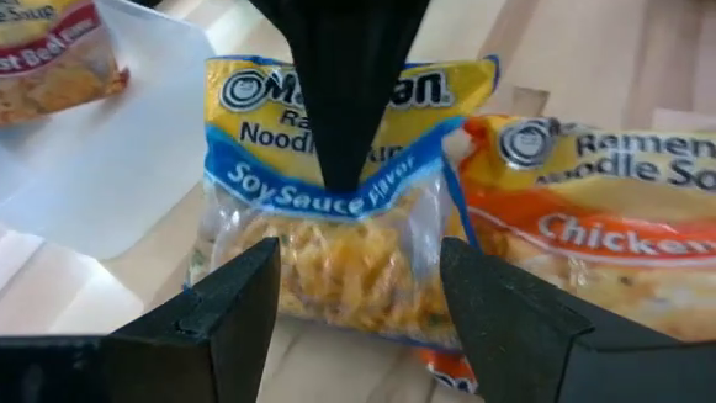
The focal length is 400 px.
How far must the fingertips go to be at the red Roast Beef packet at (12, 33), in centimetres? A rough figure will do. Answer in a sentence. The distance separating the red Roast Beef packet at (12, 33) from the fingertips is 27 centimetres.
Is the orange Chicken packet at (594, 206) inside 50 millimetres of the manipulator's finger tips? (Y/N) N
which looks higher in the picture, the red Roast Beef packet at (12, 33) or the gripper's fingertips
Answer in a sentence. The red Roast Beef packet at (12, 33) is higher in the picture.
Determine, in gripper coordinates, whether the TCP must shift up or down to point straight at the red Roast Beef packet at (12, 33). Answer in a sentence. For pointing at the red Roast Beef packet at (12, 33), the required vertical shift in gripper coordinates is up.
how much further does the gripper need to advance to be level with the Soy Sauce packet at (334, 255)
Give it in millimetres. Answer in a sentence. The approach-axis offset between the TCP and the Soy Sauce packet at (334, 255) is 19 millimetres.
